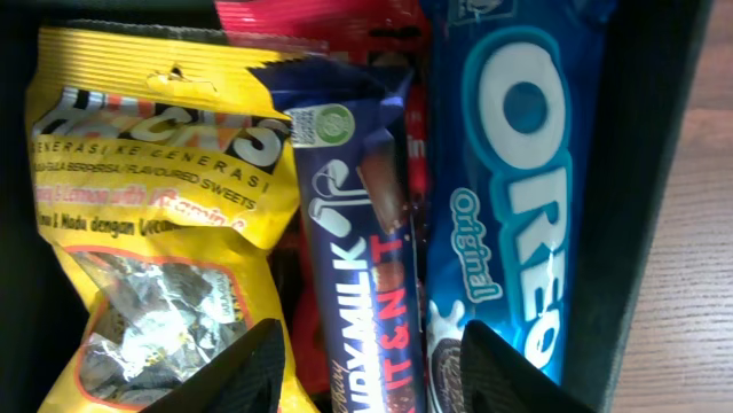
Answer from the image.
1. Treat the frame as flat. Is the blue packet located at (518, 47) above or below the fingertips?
In the frame, the blue packet located at (518, 47) is above the fingertips.
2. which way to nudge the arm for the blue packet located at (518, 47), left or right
Looks like right.
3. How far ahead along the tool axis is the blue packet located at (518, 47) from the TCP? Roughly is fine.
Approximately 1 in.
